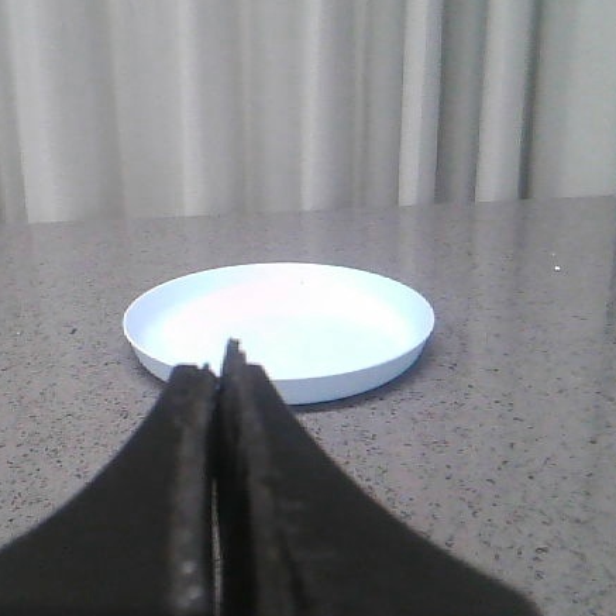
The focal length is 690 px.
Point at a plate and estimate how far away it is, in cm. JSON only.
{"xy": [279, 327], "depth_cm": 44.7}
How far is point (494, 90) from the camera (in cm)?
74.4
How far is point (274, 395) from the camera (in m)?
0.11
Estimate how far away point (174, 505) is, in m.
0.07
